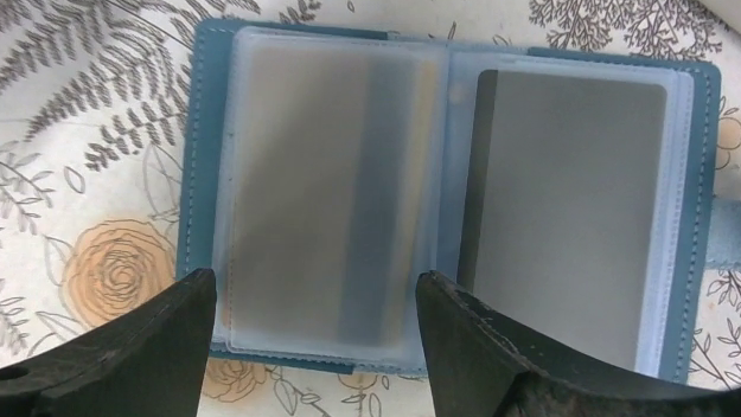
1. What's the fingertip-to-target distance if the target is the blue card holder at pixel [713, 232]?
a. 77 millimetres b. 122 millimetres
b
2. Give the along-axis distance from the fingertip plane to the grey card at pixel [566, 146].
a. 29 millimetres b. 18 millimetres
a
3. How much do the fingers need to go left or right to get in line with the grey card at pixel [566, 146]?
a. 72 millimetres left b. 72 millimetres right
b
